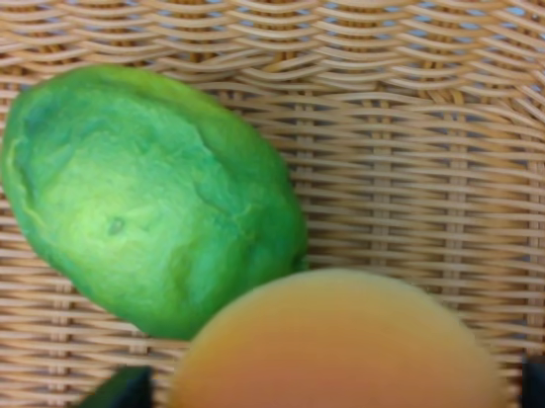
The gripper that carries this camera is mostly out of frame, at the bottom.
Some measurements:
**Question:** Does the end effector have to travel left to line up with the green mango located at <149, 198>?
**Answer:** Yes.

**Question:** Which way should you move, and how far in each direction, so you point directly at the peach located at <336, 386>? No need to be exact.
**Answer:** Left by 0 centimeters and up by 2 centimeters.

**Question:** Determine if the end effector, advanced 1 centimeter along its pointing direction, would still be short of the green mango located at <149, 198>.
**Answer:** Yes.

